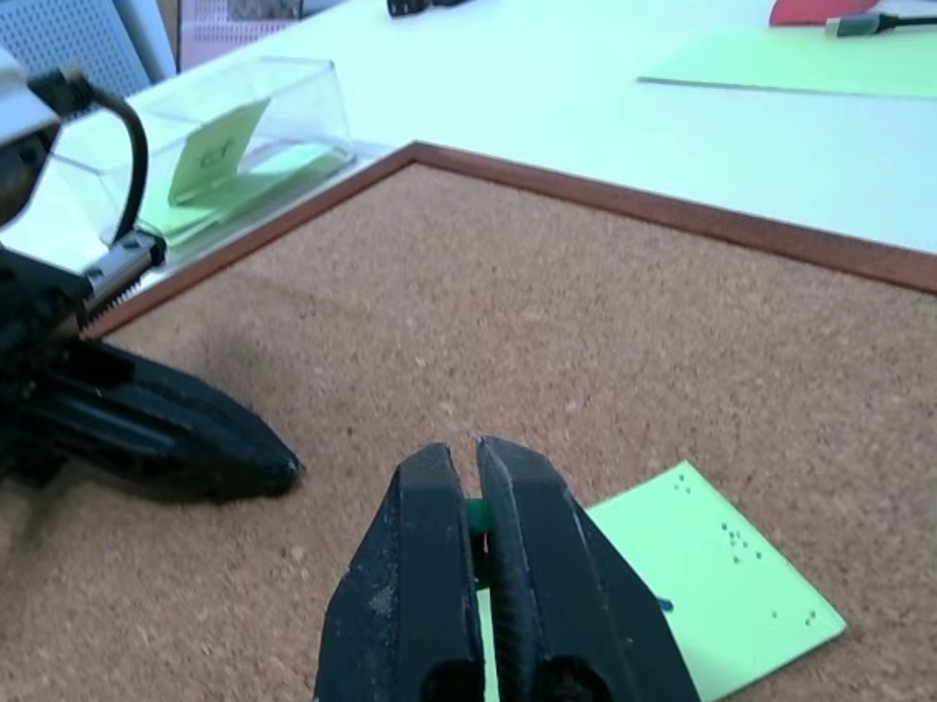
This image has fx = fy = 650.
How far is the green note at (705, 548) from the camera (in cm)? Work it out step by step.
Physical size ~ 4.9 cm
Endpoints: (661, 475), (777, 666)
Size in the image = sqrt((777 - 661)**2 + (666 - 475)**2) = 223 px
Distance from the camera = focal length * physical size / size in the image = 650 * 4.9 / 223 = 14.3 cm
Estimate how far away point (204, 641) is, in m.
0.152
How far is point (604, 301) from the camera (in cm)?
21.7
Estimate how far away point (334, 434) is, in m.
0.195
